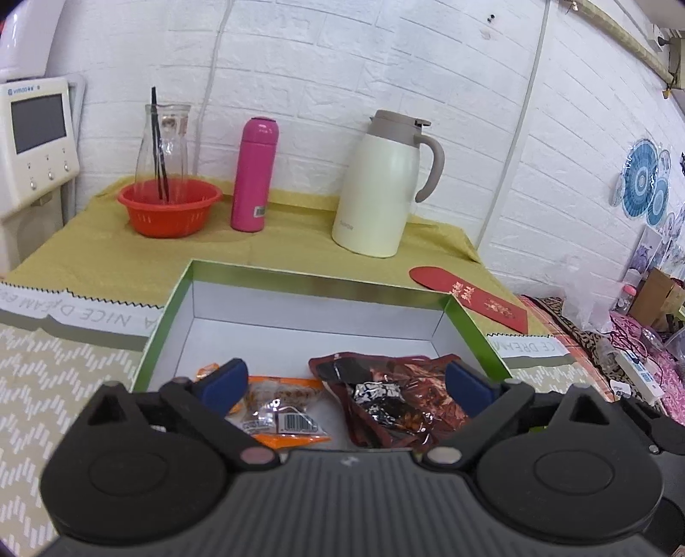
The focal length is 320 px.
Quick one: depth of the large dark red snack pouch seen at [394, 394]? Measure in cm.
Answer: 21.4 cm
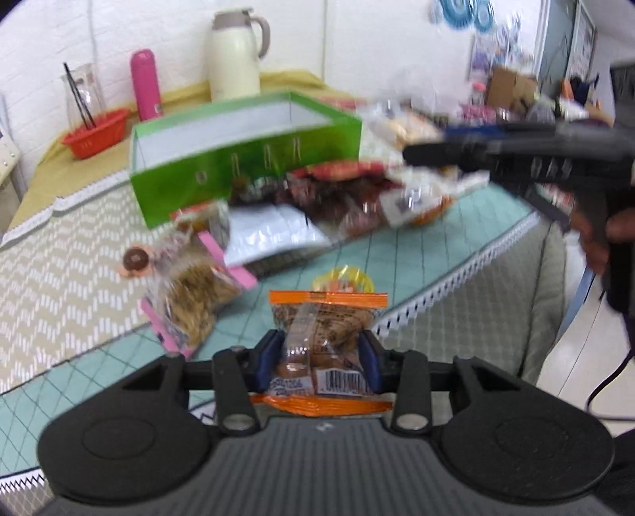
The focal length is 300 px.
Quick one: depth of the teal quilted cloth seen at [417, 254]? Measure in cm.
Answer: 26.3 cm
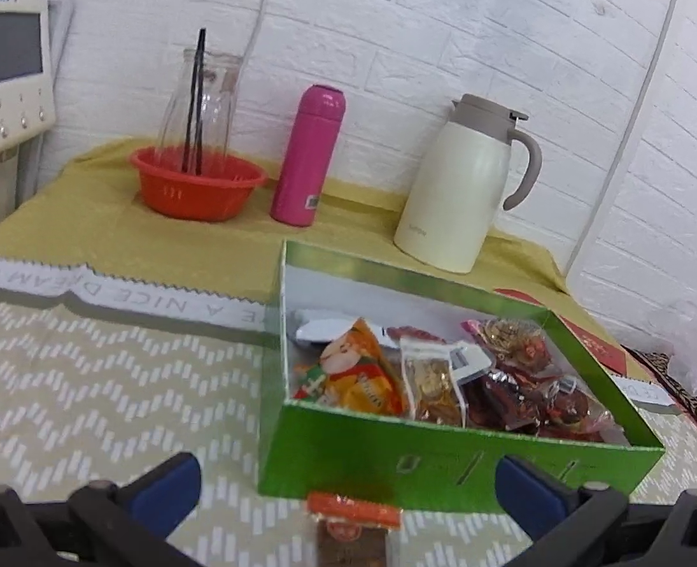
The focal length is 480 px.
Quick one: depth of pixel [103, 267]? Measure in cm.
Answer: 39.1 cm
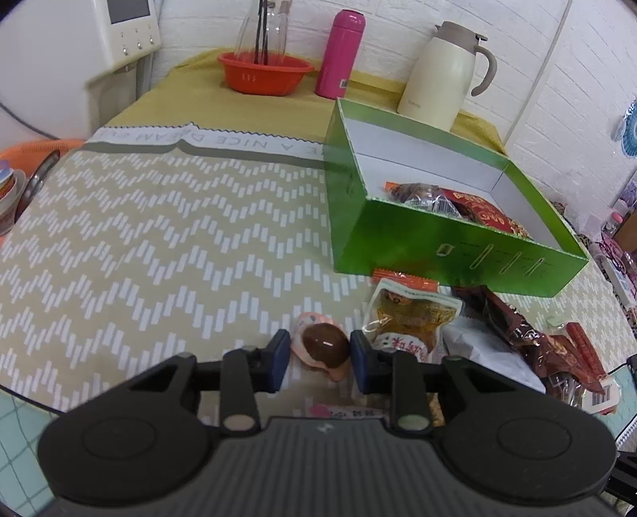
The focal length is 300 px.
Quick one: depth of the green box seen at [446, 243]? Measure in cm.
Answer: 19.7 cm
